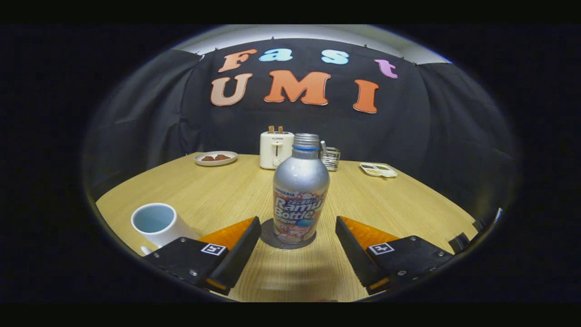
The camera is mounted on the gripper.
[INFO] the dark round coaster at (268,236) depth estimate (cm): 20.5
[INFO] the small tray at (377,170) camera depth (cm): 53.0
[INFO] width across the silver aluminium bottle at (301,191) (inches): 2.2
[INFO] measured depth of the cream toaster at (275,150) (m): 0.494
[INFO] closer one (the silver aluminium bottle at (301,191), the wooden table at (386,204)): silver aluminium bottle
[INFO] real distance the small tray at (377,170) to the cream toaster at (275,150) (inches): 16.0
